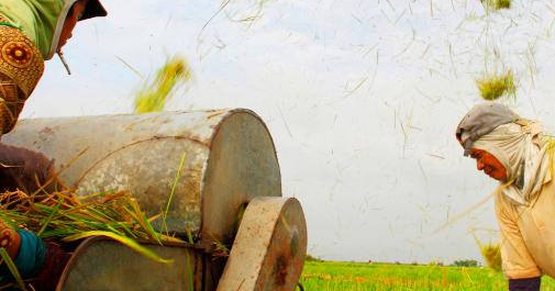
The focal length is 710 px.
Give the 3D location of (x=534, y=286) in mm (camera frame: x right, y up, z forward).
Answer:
(1233, -677, 3320)

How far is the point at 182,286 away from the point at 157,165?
18.9 inches

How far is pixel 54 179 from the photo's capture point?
111 inches

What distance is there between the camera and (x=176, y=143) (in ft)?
8.82

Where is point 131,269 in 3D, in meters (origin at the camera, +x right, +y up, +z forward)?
(-0.42, -0.36, 2.15)

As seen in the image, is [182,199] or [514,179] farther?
[514,179]

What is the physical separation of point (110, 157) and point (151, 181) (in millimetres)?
240

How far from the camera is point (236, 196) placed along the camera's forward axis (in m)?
2.80

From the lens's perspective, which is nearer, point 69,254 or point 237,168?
point 69,254

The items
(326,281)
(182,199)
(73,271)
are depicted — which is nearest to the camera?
(73,271)

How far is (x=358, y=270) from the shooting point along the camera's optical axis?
17.7 metres

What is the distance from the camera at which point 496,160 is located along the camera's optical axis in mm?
3172

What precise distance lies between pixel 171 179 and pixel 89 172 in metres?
0.38

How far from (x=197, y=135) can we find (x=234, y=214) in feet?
1.16

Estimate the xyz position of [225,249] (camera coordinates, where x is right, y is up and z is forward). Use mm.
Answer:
(-188, -389, 2691)

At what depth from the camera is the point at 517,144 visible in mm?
3152

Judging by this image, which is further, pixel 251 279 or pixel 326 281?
pixel 326 281

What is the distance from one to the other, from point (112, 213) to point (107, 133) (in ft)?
1.65

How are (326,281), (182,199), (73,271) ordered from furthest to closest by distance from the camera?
(326,281) → (182,199) → (73,271)

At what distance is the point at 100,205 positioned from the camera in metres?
2.51

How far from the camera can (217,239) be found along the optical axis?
2.68m

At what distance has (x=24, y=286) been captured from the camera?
1.99m

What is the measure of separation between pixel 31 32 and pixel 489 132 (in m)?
2.03
